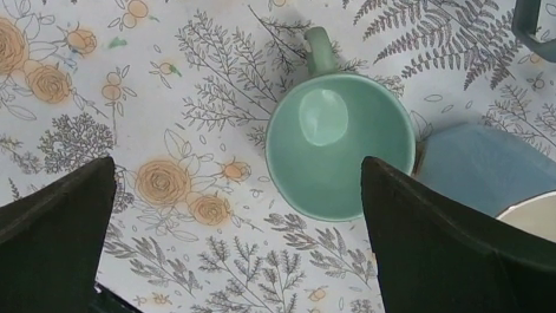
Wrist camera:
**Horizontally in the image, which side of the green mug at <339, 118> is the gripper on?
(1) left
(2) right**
(1)

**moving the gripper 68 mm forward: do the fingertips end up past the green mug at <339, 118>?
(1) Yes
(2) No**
(2)

